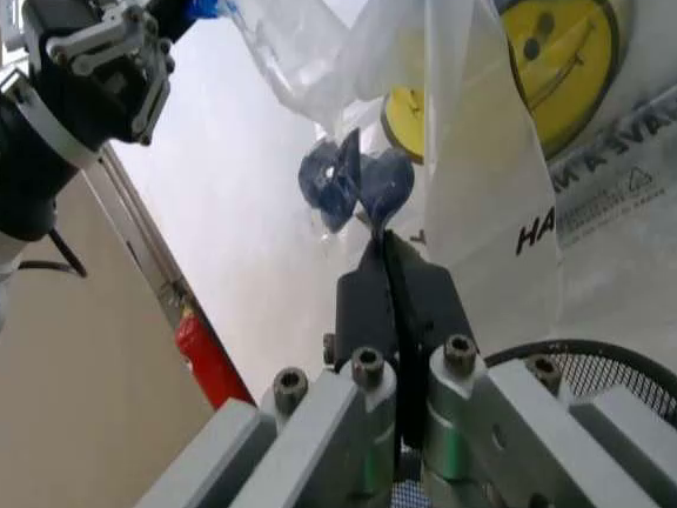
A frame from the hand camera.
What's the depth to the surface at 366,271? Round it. Approximately 12 centimetres.
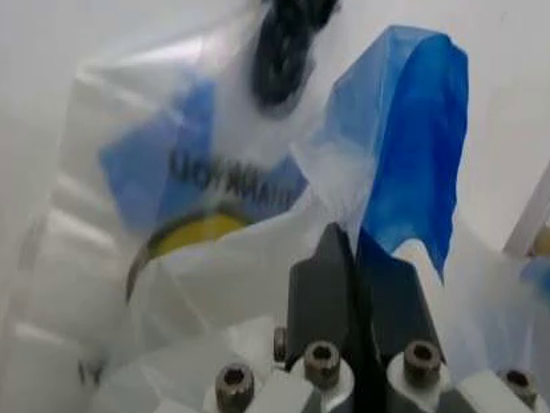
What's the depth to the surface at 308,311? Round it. Approximately 10 centimetres.
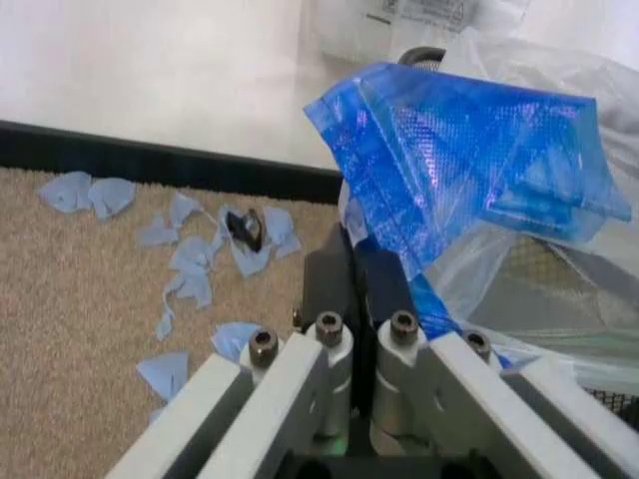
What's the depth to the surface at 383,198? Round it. Approximately 11 centimetres.
